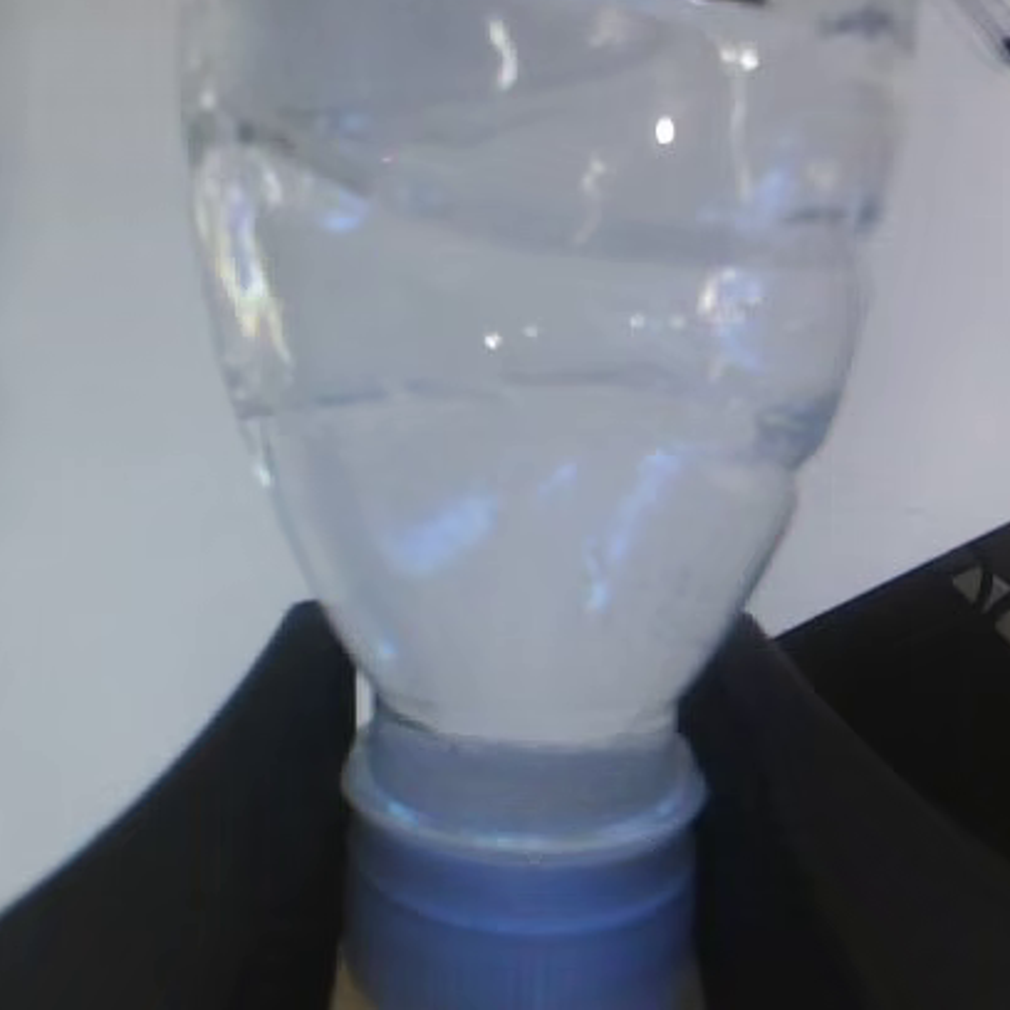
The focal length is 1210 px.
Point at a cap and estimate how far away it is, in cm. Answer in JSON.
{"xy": [523, 875], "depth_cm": 9.3}
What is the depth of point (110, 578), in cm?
35.5
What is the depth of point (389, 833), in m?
0.10
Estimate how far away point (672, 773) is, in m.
0.10
